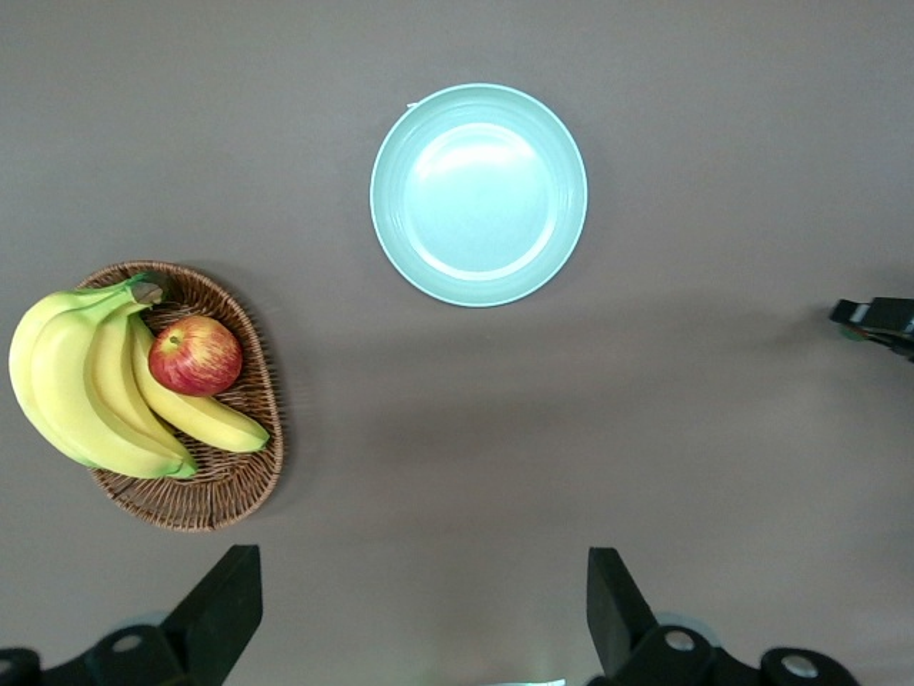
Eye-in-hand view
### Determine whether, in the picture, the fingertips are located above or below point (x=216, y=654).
In the picture, the fingertips are above point (x=216, y=654).

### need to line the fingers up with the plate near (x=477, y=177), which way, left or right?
The plate near (x=477, y=177)? right.

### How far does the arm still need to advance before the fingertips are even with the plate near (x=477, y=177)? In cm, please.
Roughly 37.1 centimetres ahead of the tips.

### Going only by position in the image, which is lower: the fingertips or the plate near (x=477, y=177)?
In the image, the fingertips appear lower than the plate near (x=477, y=177).

